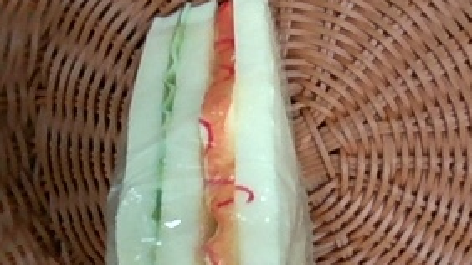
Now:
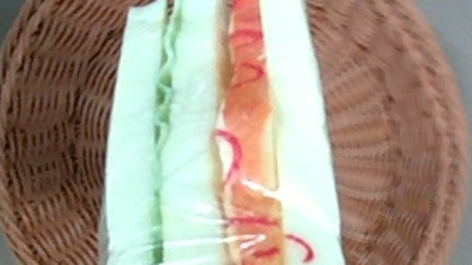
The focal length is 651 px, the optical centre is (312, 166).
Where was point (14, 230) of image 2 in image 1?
out of view
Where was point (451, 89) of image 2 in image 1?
out of view
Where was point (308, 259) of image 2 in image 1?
moved
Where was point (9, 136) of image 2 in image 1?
out of view
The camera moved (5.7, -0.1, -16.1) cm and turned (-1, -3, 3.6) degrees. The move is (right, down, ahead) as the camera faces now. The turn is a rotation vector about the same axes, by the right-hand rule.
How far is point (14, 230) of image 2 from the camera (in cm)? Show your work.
In image 1: out of view, so can't triangulate
Depth ~ 40.6 cm
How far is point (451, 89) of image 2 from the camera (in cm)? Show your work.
In image 1: out of view, so can't triangulate
Depth ~ 36.2 cm
